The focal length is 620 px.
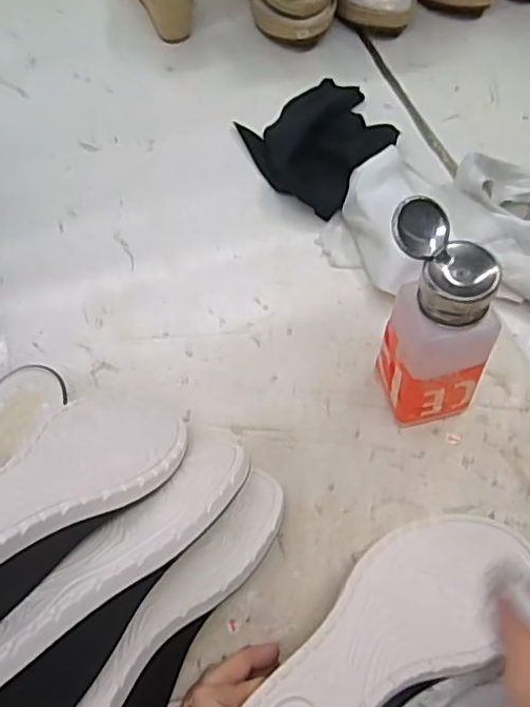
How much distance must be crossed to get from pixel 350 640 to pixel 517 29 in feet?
2.046

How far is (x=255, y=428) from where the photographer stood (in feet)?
1.460

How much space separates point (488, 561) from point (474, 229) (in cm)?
25.4

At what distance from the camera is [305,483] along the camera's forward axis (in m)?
0.422

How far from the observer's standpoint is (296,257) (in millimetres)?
524

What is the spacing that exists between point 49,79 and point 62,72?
0.052 feet

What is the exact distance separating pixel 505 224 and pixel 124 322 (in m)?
0.305

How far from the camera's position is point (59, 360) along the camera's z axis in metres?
0.473

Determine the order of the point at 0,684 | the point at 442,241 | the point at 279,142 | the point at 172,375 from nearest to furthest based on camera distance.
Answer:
the point at 0,684 → the point at 442,241 → the point at 172,375 → the point at 279,142

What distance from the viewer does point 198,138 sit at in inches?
23.44

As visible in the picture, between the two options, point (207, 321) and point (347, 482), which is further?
point (207, 321)

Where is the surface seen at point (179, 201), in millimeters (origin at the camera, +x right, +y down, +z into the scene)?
(-77, -133, 556)

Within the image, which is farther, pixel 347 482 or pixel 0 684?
pixel 347 482

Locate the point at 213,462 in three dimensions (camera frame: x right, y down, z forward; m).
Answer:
(-0.032, 0.069, 0.385)

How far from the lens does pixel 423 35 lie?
0.663 metres

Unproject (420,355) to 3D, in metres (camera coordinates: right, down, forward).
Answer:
(0.092, 0.002, 0.375)

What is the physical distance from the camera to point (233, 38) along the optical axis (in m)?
0.665

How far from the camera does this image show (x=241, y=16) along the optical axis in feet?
2.226

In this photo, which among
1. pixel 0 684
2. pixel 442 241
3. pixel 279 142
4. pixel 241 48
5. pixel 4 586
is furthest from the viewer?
pixel 241 48

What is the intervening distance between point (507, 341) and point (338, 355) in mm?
129

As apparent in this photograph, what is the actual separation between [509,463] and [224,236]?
0.943ft

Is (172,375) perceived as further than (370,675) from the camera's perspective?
Yes

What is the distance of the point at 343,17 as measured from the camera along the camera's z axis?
0.664m
